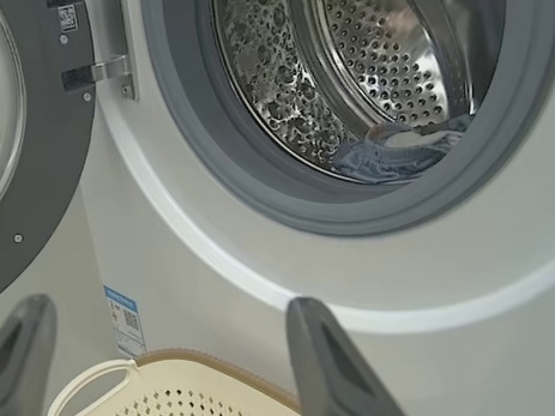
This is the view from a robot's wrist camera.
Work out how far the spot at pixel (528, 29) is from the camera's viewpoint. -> 0.375 m.
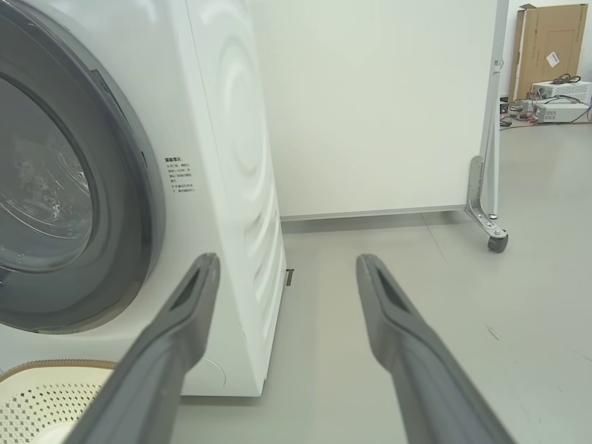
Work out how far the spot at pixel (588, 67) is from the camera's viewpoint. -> 2.573 m.
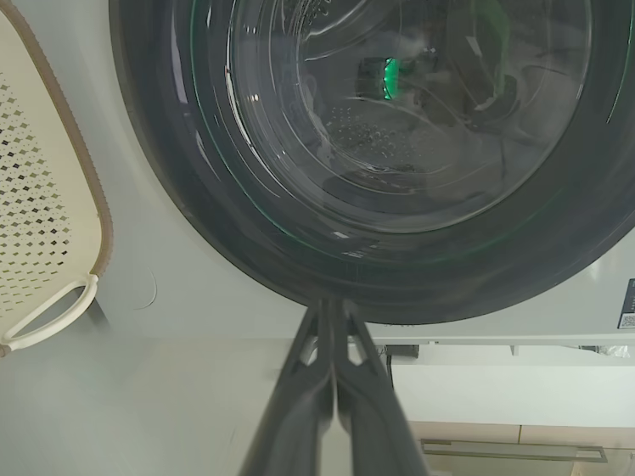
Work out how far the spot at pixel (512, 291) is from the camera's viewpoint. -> 0.391 m.
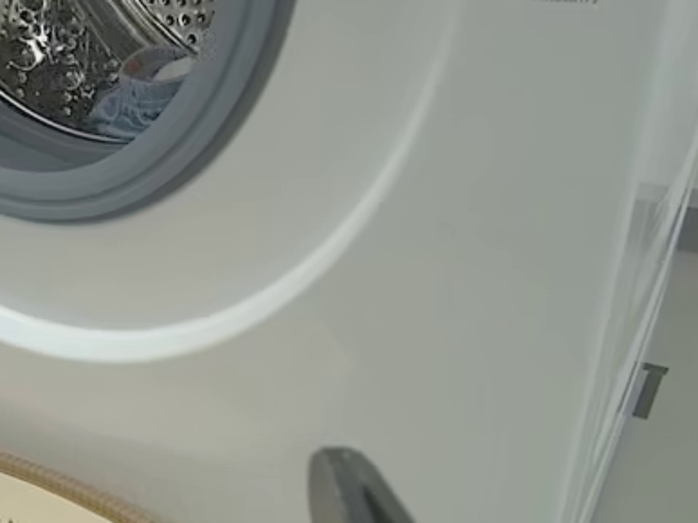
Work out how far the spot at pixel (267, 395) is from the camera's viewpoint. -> 0.446 m.
